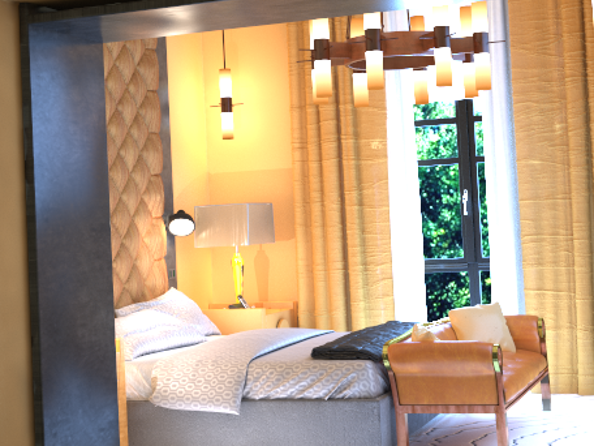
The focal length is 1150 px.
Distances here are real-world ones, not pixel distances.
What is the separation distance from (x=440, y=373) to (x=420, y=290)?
7.68 ft

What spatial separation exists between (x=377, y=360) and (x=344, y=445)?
47 centimetres

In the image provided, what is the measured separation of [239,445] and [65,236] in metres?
1.95

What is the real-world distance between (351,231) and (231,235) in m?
0.88

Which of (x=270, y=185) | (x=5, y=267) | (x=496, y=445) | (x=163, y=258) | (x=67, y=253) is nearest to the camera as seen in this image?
(x=5, y=267)

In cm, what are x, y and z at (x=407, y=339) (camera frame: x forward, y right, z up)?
(642, 61, -64)

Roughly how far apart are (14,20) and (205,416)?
8.54 ft

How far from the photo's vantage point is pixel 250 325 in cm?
814

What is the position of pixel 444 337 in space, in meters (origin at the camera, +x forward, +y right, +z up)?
(6.91, 0.88, -0.68)

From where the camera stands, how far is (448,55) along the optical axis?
19.8 feet

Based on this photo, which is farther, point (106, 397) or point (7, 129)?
point (106, 397)

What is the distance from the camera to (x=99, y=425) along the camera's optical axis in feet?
16.4

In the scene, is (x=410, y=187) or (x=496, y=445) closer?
(x=496, y=445)

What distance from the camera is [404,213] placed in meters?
8.35

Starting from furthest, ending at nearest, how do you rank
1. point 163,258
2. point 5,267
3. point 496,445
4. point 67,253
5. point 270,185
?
point 270,185, point 163,258, point 496,445, point 67,253, point 5,267

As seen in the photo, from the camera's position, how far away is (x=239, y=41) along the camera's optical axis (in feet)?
29.2

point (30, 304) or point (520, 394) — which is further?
point (520, 394)

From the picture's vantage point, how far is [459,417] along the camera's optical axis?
7.22 m

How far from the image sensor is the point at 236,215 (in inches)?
322

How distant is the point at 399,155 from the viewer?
8320 mm

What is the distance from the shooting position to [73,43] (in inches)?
193

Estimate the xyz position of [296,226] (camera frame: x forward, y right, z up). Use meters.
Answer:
(8.54, 0.00, -0.02)

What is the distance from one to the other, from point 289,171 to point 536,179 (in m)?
1.90
